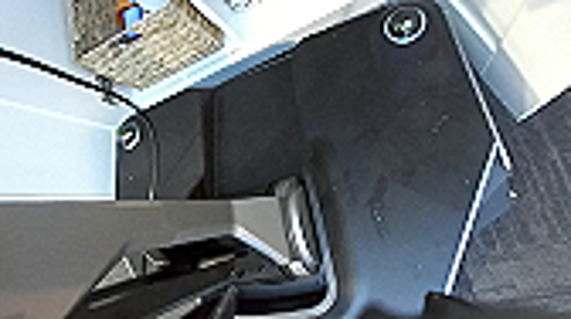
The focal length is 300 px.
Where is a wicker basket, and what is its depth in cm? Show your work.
Location: (181, 39)
Endpoints: (76, 44), (222, 44)
Apparent size = 222 − 76 = 146 px
Actual size ≈ 37.1 cm
Depth = focal length × actual size / apparent size = 300 × 37.1 / 146 = 76.2 cm
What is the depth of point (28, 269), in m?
0.12
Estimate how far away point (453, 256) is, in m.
0.34
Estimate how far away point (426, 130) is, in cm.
38.6
